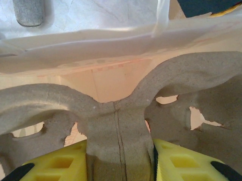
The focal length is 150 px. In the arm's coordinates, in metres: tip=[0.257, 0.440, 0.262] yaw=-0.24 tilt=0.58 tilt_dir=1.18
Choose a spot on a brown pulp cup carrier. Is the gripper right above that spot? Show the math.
Brown pulp cup carrier: at (117, 113)
Spot straight below the gripper: (121, 147)
Gap right in the picture ≈ -0.003 m
Gap up in the picture ≈ 0.022 m
Picture right, in the arm's axes = (cos(yaw), sin(yaw)) = (cos(-0.24), sin(-0.24)) = (0.971, -0.238)
Picture up, in the arm's axes = (-sin(yaw), cos(yaw)) = (0.238, 0.971)
Move = gap right * picture right + gap up * picture up = -0.003 * (0.971, -0.238) + 0.022 * (0.238, 0.971) = (0.002, 0.022) m
Target = tip + move = (0.257, 0.440) + (0.002, 0.022) = (0.259, 0.462) m
Distance to move = sqrt(0.002^2 + 0.022^2) = 0.022 m
Lined up (within 0.02 m)? 0.022 >= 0.02, so no
